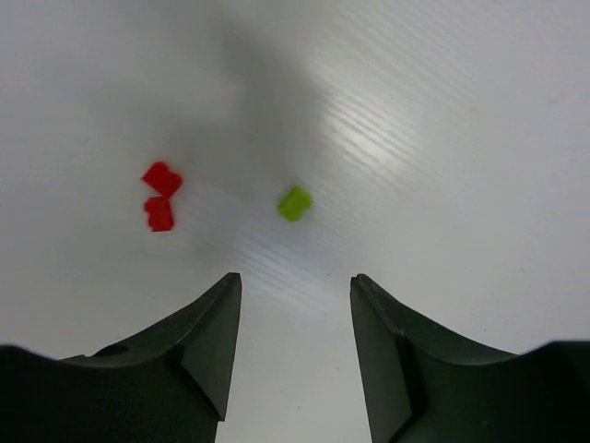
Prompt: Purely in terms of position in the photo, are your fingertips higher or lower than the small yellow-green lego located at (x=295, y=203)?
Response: lower

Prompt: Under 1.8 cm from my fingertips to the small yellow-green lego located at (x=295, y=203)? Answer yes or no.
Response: no

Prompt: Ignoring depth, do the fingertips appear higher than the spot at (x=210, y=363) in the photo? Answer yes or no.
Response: yes

